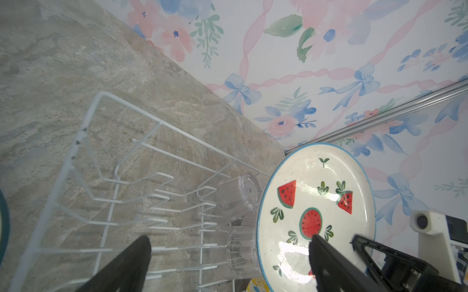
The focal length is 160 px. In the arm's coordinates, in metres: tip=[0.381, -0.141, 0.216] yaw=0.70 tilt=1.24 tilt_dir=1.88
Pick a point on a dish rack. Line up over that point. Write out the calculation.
Dish rack: pixel (65, 233)
Going straight down, the gripper lands at: (109, 259)
Gap right in the image ≈ -0.054 m
Gap up in the image ≈ 0.022 m
Image right, in the arm's axes = (cos(yaw), sin(yaw)) = (cos(0.70), sin(0.70)) = (0.765, 0.644)
Image up, in the arm's axes = (-sin(yaw), cos(yaw)) = (-0.644, 0.765)
Move = gap right × image right + gap up × image up = -0.054 × (0.765, 0.644) + 0.022 × (-0.644, 0.765) = (-0.055, -0.018) m
New position = tip + move = (0.381, -0.141) + (-0.055, -0.018) = (0.326, -0.159) m
Distance to move = √((-0.055)² + (-0.018)²) = 0.058 m
Already lined up (within 0.02 m)? 0.058 ≥ 0.02, so no
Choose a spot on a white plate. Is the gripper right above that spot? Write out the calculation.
White plate: pixel (283, 240)
Going straight down, the gripper lands at: (109, 259)
Gap right in the image ≈ 0.135 m
Gap up in the image ≈ 0.016 m
Image right, in the arm's axes = (cos(yaw), sin(yaw)) = (cos(0.70), sin(0.70)) = (0.765, 0.644)
Image up, in the arm's axes = (-sin(yaw), cos(yaw)) = (-0.644, 0.765)
Move = gap right × image right + gap up × image up = 0.135 × (0.765, 0.644) + 0.016 × (-0.644, 0.765) = (0.093, 0.099) m
New position = tip + move = (0.381, -0.141) + (0.093, 0.099) = (0.474, -0.042) m
Distance to move = √(0.093² + 0.099²) = 0.136 m
Lined up (within 0.02 m)? 0.136 ≥ 0.02, so no
